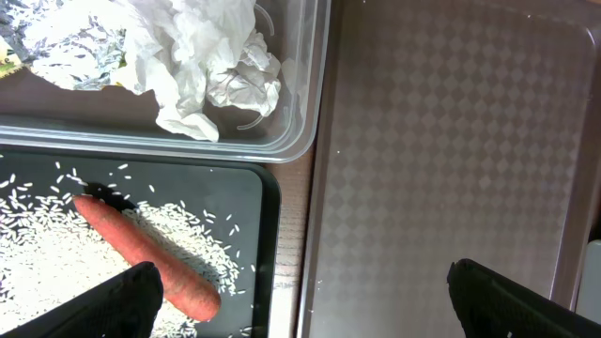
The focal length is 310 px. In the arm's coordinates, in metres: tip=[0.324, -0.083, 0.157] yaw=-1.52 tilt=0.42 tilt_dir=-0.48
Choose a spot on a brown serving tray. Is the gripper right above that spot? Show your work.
Brown serving tray: pixel (460, 136)
Where the gripper would land: (257, 191)
Offset right in the image ≈ 0.190 m
Offset up in the image ≈ 0.047 m
Image right, in the arm's axes = (cos(yaw), sin(yaw)) = (cos(-1.52), sin(-1.52)) = (0.051, -0.999)
Image up, in the arm's axes = (-sin(yaw), cos(yaw)) = (0.999, 0.051)
Move = offset right × image right + offset up × image up = 0.190 × (0.051, -0.999) + 0.047 × (0.999, 0.051) = (0.057, -0.187) m
New position = tip + move = (0.324, -0.083) + (0.057, -0.187) = (0.381, -0.270) m
Distance to move = √(0.057² + (-0.187)²) = 0.195 m
Lined up (within 0.02 m)? 0.195 ≥ 0.02, so no
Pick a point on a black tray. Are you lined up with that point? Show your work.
Black tray: pixel (228, 188)
Where the gripper would land: (257, 191)
Offset right in the image ≈ -0.023 m
Offset up in the image ≈ 0.002 m
Image right, in the arm's axes = (cos(yaw), sin(yaw)) = (cos(-1.52), sin(-1.52)) = (0.051, -0.999)
Image up, in the arm's axes = (-sin(yaw), cos(yaw)) = (0.999, 0.051)
Move = offset right × image right + offset up × image up = -0.023 × (0.051, -0.999) + 0.002 × (0.999, 0.051) = (0.001, 0.023) m
New position = tip + move = (0.324, -0.083) + (0.001, 0.023) = (0.325, -0.060) m
Distance to move = √(0.001² + 0.023²) = 0.023 m
Lined up (within 0.02 m)? 0.023 ≥ 0.02, so no
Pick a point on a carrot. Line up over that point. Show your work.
Carrot: pixel (191, 292)
Where the gripper would land: (257, 191)
Offset right in the image ≈ -0.051 m
Offset up in the image ≈ -0.072 m
Image right, in the arm's axes = (cos(yaw), sin(yaw)) = (cos(-1.52), sin(-1.52)) = (0.051, -0.999)
Image up, in the arm's axes = (-sin(yaw), cos(yaw)) = (0.999, 0.051)
Move = offset right × image right + offset up × image up = -0.051 × (0.051, -0.999) + (-0.072) × (0.999, 0.051) = (-0.075, 0.047) m
New position = tip + move = (0.324, -0.083) + (-0.075, 0.047) = (0.249, -0.036) m
Distance to move = √((-0.075)² + 0.047²) = 0.089 m
Already lined up (within 0.02 m)? 0.089 ≥ 0.02, so no
